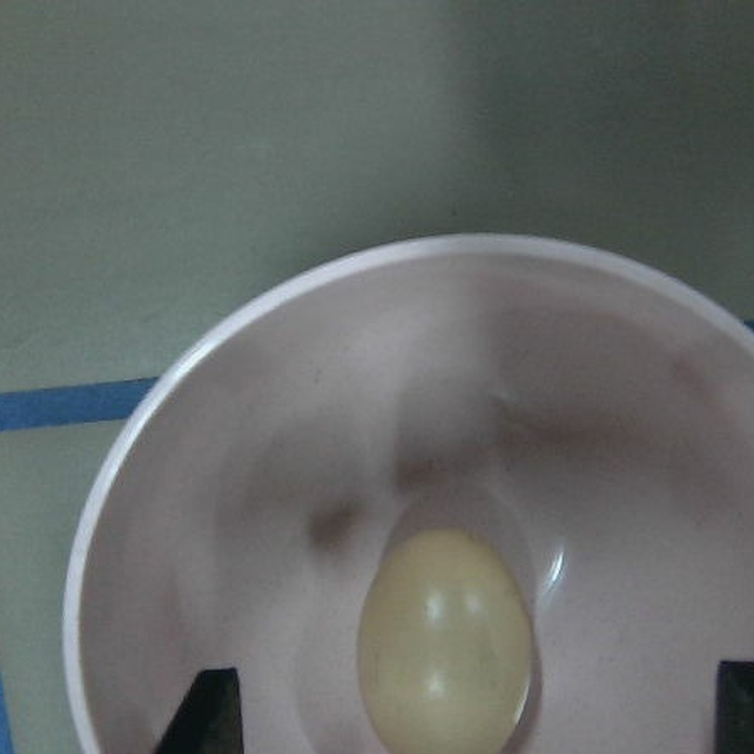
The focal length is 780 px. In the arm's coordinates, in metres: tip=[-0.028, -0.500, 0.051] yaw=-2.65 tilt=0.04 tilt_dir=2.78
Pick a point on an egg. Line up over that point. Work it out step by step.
Egg: pixel (443, 655)
Where the gripper would land: (463, 646)
Gap right in the picture ≈ -0.005 m
Gap up in the picture ≈ -0.002 m
Picture right, in the arm's axes = (cos(yaw), sin(yaw)) = (cos(-2.65), sin(-2.65)) = (-0.882, -0.472)
Picture up, in the arm's axes = (-sin(yaw), cos(yaw)) = (0.472, -0.882)
Move = gap right × picture right + gap up × picture up = -0.005 × (-0.882, -0.472) + (-0.002) × (0.472, -0.882) = (0.003, 0.004) m
New position = tip + move = (-0.028, -0.500) + (0.003, 0.004) = (-0.025, -0.496) m
Length of the move = √(0.003² + 0.004²) = 0.005 m
Lined up already (within 0.02 m)? 0.005 < 0.02, so yes
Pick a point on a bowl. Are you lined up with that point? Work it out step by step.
Bowl: pixel (539, 396)
Where the gripper would land: (463, 646)
Gap right in the picture ≈ 0.022 m
Gap up in the picture ≈ 0.055 m
Picture right, in the arm's axes = (cos(yaw), sin(yaw)) = (cos(-2.65), sin(-2.65)) = (-0.882, -0.472)
Picture up, in the arm's axes = (-sin(yaw), cos(yaw)) = (0.472, -0.882)
Move = gap right × picture right + gap up × picture up = 0.022 × (-0.882, -0.472) + 0.055 × (0.472, -0.882) = (0.007, -0.059) m
New position = tip + move = (-0.028, -0.500) + (0.007, -0.059) = (-0.021, -0.559) m
Length of the move = √(0.007² + (-0.059)²) = 0.059 m
Lined up (within 0.02 m)? 0.059 ≥ 0.02, so no
